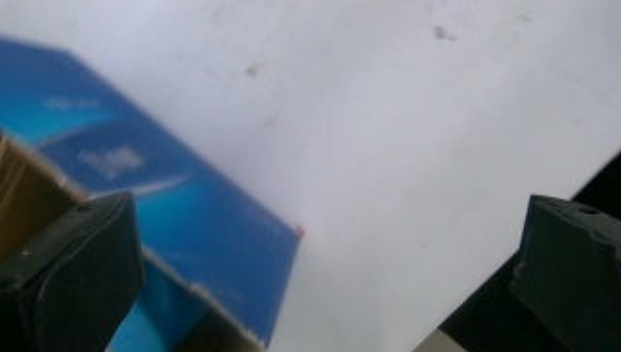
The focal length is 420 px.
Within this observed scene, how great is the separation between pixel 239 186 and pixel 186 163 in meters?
0.06

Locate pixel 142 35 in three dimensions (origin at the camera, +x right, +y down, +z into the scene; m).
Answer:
(-0.134, -0.111, 0.326)

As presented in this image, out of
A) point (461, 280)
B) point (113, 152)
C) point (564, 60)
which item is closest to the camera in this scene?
point (113, 152)

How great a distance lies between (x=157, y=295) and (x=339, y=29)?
0.23 metres

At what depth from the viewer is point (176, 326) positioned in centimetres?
21.7

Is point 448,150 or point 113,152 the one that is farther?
point 448,150

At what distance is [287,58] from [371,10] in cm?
7.1

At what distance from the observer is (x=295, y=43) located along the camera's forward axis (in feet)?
1.06

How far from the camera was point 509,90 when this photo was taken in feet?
1.06

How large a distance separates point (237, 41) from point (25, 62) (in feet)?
0.48

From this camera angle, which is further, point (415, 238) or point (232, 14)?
point (415, 238)

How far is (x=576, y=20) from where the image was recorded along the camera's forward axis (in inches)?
12.35

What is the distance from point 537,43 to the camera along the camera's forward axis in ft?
1.04

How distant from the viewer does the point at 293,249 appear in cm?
31.4

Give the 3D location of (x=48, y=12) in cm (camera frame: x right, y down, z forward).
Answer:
(-21.1, -13.2, 32.6)

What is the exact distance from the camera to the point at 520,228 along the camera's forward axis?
1.125ft

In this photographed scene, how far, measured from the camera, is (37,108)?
0.21 m

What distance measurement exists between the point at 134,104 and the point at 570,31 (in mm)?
336

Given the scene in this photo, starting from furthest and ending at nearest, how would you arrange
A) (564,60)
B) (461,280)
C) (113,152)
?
(461,280), (564,60), (113,152)

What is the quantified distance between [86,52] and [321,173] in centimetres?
21.5

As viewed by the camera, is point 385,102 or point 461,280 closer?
point 385,102

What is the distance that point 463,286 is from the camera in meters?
0.35

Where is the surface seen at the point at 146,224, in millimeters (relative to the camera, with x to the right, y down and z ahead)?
(-80, 24, 197)
